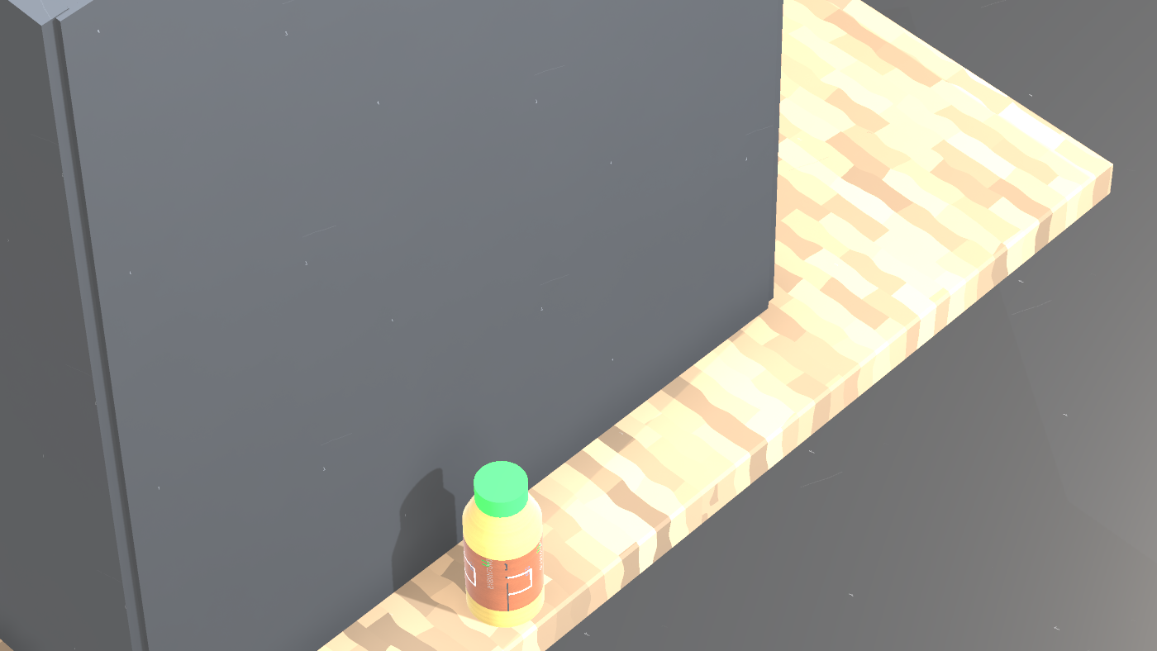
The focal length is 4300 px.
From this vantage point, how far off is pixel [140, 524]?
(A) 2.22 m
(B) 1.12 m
A
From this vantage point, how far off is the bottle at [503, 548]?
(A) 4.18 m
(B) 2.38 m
B
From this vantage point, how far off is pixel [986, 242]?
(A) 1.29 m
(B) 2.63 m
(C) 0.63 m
B
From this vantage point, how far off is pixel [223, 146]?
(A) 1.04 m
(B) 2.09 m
B
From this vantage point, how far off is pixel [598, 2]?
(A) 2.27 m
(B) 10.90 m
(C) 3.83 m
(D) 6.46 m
A
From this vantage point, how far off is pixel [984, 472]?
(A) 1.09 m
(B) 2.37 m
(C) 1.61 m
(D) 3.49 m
D
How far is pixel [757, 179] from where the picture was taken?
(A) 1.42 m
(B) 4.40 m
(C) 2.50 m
C
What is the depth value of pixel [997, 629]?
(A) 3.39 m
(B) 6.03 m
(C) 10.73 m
A
